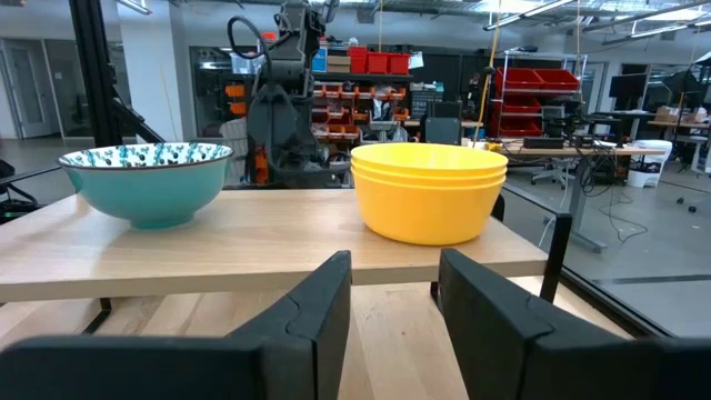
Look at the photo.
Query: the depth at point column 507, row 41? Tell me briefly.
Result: Roughly 15.4 ft from the viewpoint.
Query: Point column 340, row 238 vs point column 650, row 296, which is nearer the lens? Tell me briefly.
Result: Point column 340, row 238 is closer.
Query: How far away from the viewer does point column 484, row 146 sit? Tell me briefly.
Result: Close to 7.9 ft.
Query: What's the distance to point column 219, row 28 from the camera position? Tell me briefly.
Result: Point column 219, row 28 sits about 15.0 ft away.
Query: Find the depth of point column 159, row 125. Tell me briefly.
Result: Maybe 15.7 ft.
